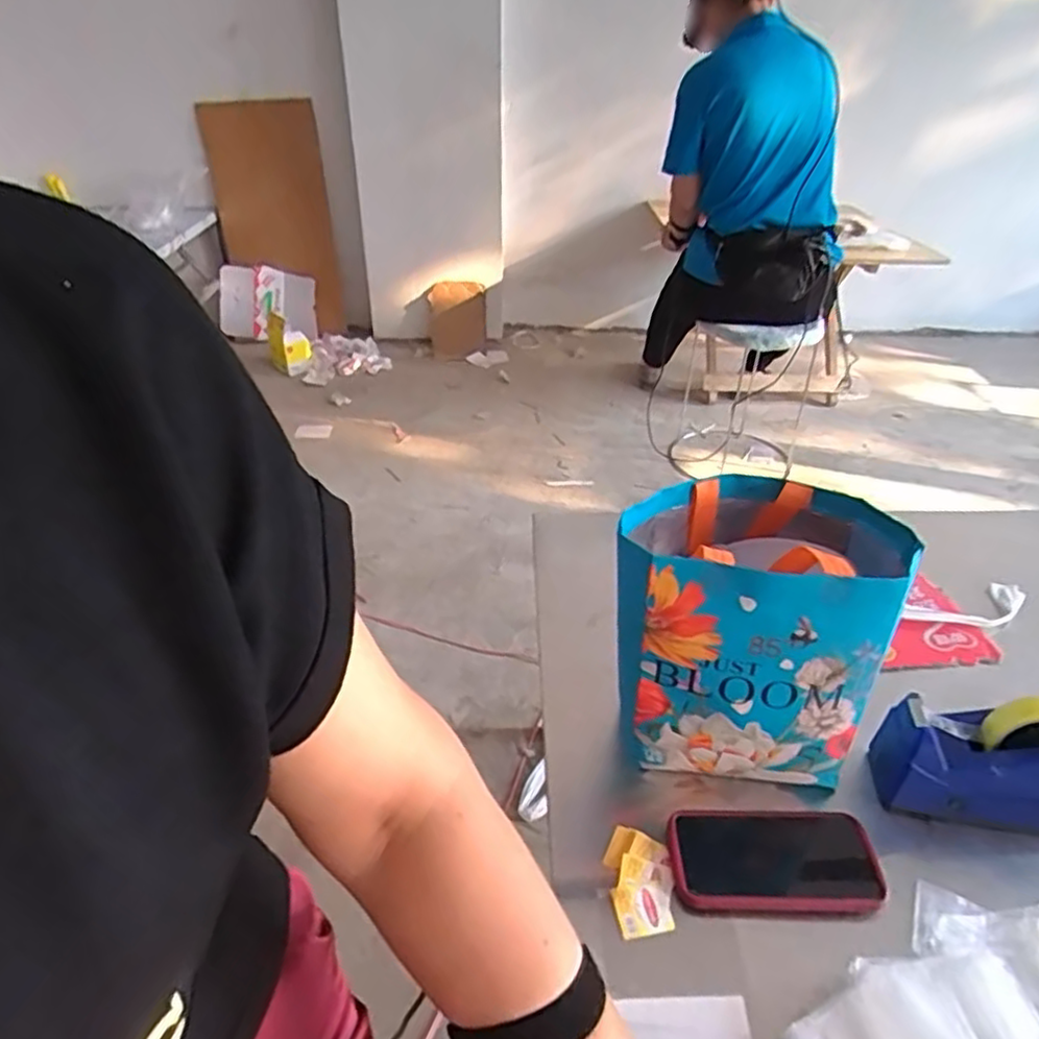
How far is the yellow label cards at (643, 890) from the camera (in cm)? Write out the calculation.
Opposite edges: (622, 825), (644, 938)
Physical size ≈ 9.7 cm
Size in the image = √((644 − 622)² + (938 − 825)²) = 115 px
Focal length ≈ 700 px
Distance = focal length × physical size / size in the image = 700 × 9.7 / 115 = 59.0 cm
